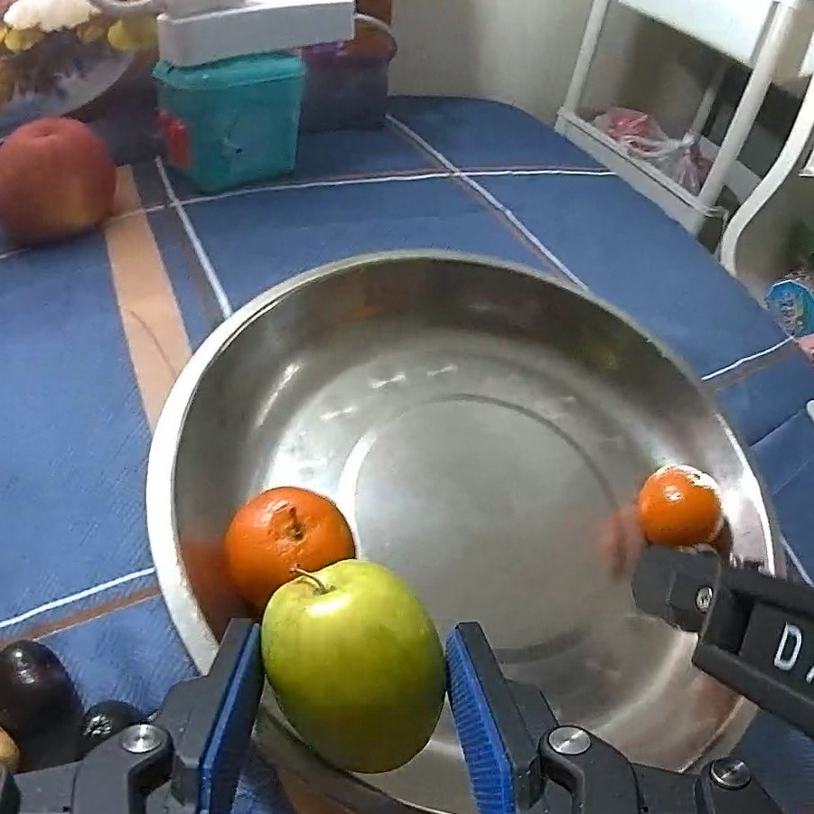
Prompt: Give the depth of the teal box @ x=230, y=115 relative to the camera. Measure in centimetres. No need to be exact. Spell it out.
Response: twenty-six centimetres

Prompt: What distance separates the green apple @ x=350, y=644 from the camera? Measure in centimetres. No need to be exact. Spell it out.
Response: ten centimetres

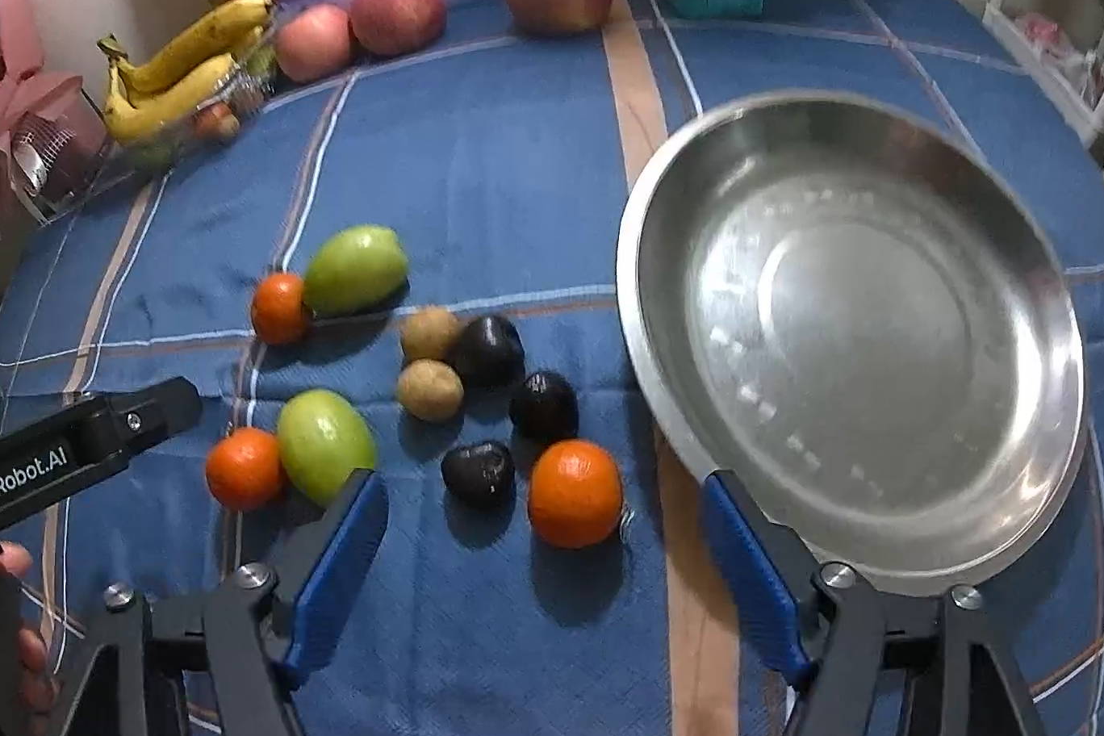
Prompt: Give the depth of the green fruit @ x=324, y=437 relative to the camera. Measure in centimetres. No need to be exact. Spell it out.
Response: seventeen centimetres

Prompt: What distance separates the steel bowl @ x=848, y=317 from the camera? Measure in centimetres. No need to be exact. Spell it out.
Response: nineteen centimetres

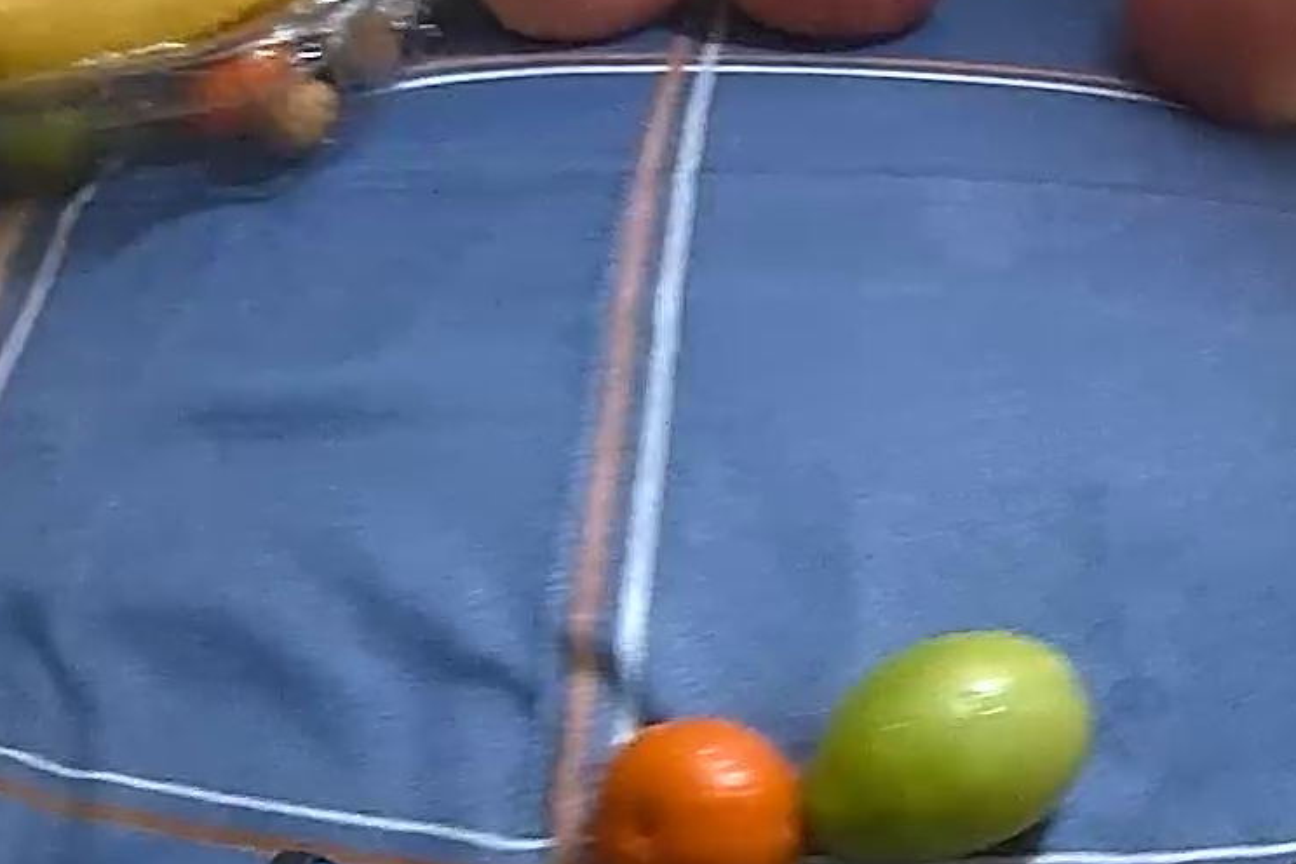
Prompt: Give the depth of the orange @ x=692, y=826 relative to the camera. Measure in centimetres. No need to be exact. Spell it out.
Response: seventeen centimetres

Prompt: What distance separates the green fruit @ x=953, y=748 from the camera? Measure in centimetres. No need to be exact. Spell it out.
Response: seventeen centimetres

